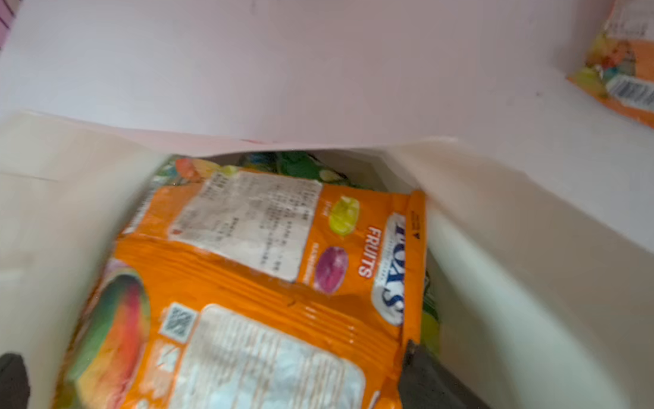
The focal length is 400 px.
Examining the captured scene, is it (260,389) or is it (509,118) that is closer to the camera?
(260,389)

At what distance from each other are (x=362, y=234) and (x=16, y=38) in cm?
48.8

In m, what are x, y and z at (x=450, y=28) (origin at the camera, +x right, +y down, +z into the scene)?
(0.096, -0.136, 0.354)

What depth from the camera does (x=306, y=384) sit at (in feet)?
0.498

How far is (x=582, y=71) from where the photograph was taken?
324mm

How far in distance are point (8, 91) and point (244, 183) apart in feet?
1.349

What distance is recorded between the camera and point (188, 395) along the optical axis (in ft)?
0.478

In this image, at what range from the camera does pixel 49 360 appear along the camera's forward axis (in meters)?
0.160

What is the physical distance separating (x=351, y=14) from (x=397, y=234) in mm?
245

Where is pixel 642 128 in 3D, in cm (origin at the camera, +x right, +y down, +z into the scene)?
(20.3, -5.3, 34.1)

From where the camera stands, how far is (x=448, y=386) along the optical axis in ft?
0.306

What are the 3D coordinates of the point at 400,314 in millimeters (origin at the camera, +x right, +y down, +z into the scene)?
(25, 38, 172)

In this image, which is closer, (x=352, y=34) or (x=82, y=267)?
(x=82, y=267)

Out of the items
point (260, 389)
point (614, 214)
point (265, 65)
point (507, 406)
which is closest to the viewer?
point (260, 389)

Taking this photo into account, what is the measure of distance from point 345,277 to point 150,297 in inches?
3.15

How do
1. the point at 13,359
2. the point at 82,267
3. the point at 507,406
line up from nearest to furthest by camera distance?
the point at 13,359, the point at 82,267, the point at 507,406

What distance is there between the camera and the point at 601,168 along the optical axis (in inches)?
13.46

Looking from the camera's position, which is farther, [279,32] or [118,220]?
[279,32]

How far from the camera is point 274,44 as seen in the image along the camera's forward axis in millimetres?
366

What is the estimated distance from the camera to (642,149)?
34.1 centimetres

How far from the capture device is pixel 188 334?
0.154m

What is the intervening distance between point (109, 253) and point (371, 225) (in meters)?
0.125

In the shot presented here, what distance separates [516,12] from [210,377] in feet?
1.116
